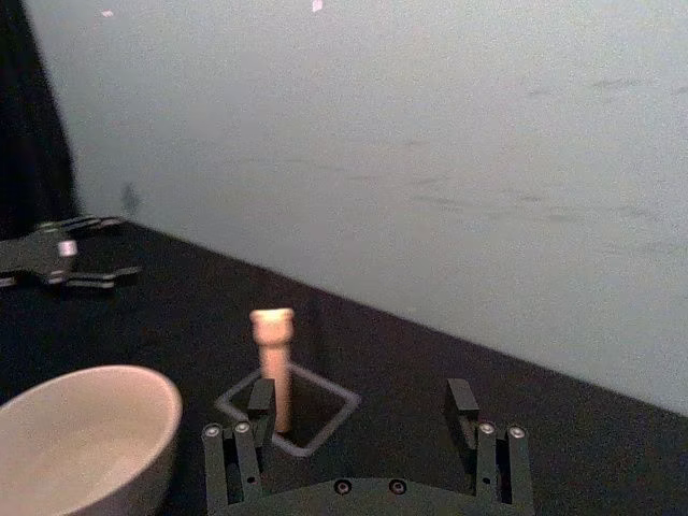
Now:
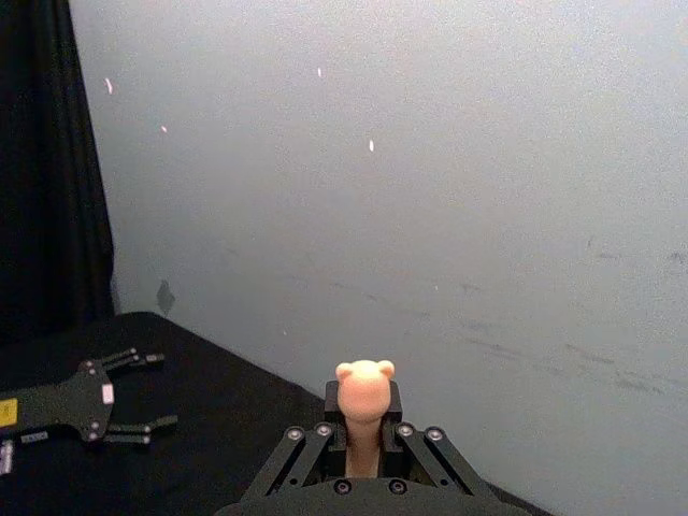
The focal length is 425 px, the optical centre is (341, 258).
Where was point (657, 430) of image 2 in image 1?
[579, 255]
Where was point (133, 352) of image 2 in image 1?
[93, 217]
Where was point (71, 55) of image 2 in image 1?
out of view
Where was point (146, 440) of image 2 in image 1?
[107, 285]
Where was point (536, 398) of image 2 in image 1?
[478, 243]
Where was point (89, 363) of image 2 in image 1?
[47, 225]
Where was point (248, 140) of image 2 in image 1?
[195, 15]
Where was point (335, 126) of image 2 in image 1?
out of view
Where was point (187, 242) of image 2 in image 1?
[145, 138]
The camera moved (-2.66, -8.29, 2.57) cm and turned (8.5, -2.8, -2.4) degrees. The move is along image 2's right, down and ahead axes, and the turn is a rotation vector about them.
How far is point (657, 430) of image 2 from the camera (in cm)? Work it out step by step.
In image 1: (579, 255)
Lens distortion: small
Without the rotation = (579, 255) rotated by (-8.5, 2.8, 2.4) degrees = (609, 330)
Shift in y = 330 − 430 = -100 px
Pixels from centre = 330 − 258 = 72 px
Depth = (focal length × move down − pixels from centre × move ahead) ÷ shift = (425 × (-8.29) − 72 × 2.57) ÷ (-100) = (-3523.25 − 185.04) ÷ (-100) = -3708.29 ÷ (-100) = 37.1 cm
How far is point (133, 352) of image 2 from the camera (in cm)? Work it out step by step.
In image 1: (93, 217)
Lens distortion: small
Without the rotation = (93, 217) rotated by (-8.5, 2.8, 2.4) degrees = (122, 271)
Shift in y = 271 − 352 = -81 px
Pixels from centre = 271 − 258 = 13 px
Depth = (focal length × move down − pixels from centre × move ahead) ÷ shift = (425 × (-8.29) − 13 × 2.57) ÷ (-81) = (-3523.25 − 33.41) ÷ (-81) = -3556.66 ÷ (-81) = 43.9 cm
